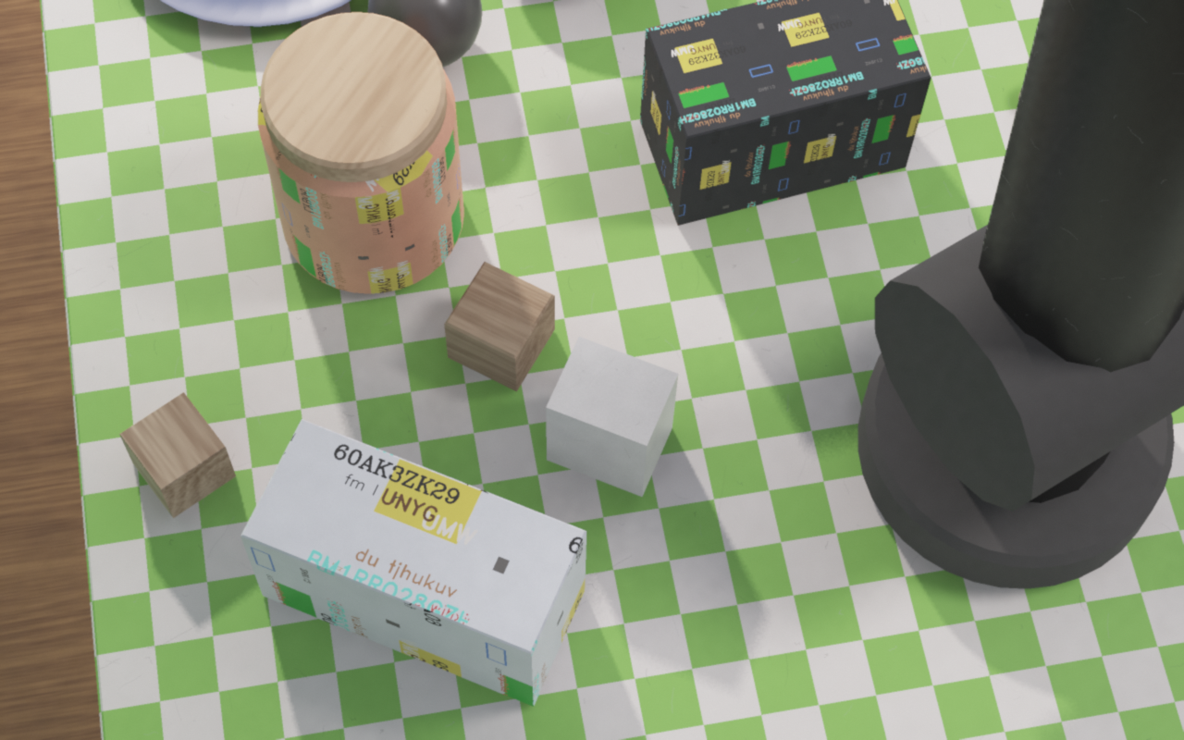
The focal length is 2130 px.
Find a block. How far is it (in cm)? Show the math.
Pixel: (499, 326)
Endpoints: (477, 371), (522, 280)
Size in pixels = √((522 - 477)² + (371 - 280)²) = 102 px
True size ≈ 4.8 cm
Distance from the camera = focal length × true size / size in pixels = 2130 × 4.8 / 102 = 100.2 cm
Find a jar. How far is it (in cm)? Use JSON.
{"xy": [363, 152], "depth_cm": 92.2}
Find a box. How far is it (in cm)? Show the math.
Pixel: (779, 101)
Endpoints: (643, 131), (923, 60)
Size in pixels = √((923 - 643)² + (131 - 60)²) = 289 px
True size ≈ 14.3 cm
Distance from the camera = focal length × true size / size in pixels = 2130 × 14.3 / 289 = 105.4 cm
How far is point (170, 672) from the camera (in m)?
0.94
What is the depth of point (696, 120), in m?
0.97
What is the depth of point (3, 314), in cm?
173.9
